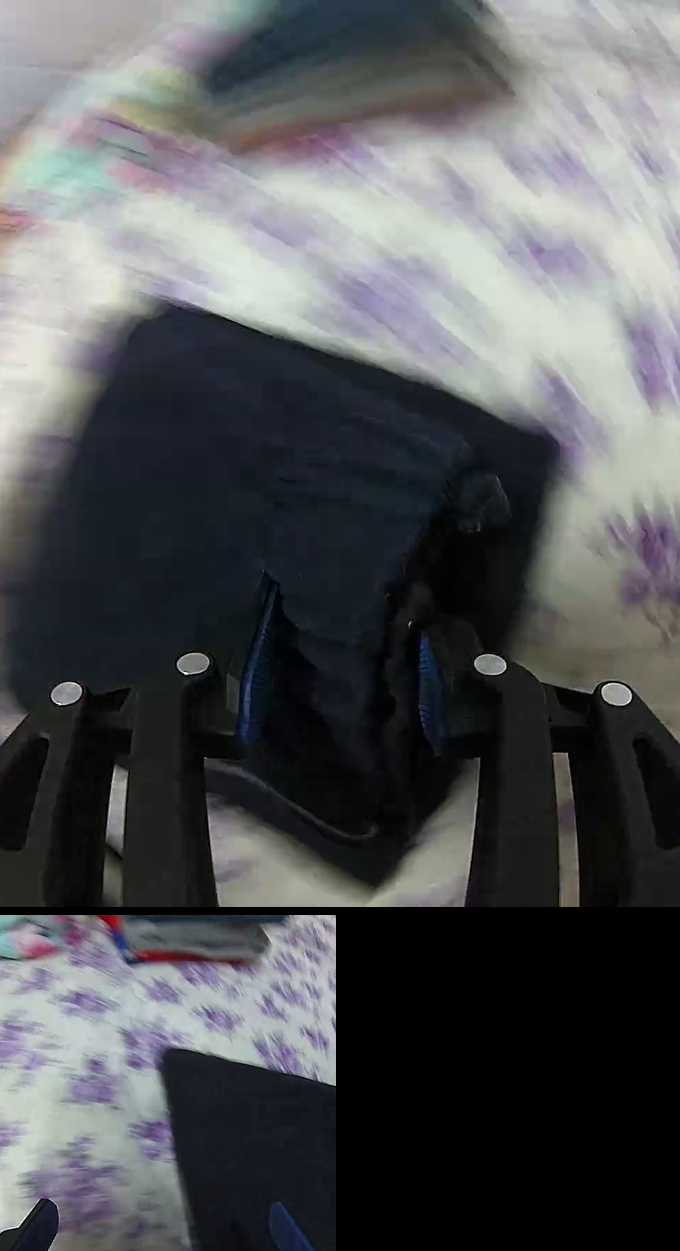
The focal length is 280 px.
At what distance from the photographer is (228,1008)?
34.9cm

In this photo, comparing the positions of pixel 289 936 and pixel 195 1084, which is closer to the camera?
pixel 195 1084

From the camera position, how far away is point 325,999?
46.2 centimetres

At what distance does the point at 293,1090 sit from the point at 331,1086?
0.08 meters

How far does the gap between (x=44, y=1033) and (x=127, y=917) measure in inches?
7.87

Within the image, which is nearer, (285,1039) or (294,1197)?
(294,1197)

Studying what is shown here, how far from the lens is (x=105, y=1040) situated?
10.44 inches

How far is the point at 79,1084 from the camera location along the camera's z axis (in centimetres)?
23.1

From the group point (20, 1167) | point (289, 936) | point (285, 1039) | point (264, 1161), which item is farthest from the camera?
point (289, 936)

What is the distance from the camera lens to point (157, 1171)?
20.7 centimetres

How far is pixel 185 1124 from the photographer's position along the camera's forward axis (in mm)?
225

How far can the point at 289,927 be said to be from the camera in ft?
1.82

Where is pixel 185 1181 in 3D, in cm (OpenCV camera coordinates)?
(1.4, 7.5, 20.1)

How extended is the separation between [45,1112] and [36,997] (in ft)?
0.48

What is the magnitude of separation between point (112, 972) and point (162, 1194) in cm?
26.9

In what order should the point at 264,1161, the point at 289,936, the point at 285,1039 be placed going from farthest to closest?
1. the point at 289,936
2. the point at 285,1039
3. the point at 264,1161

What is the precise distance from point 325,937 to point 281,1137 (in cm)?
67.0

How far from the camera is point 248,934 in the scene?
0.36m

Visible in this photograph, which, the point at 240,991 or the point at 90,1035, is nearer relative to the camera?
the point at 90,1035

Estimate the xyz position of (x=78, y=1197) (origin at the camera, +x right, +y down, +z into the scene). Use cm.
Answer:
(-6.7, 8.2, 18.1)

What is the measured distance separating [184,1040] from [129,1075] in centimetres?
7.9

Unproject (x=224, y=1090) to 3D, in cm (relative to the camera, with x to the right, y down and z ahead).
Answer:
(5.2, 0.7, 25.0)

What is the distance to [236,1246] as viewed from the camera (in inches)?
7.03
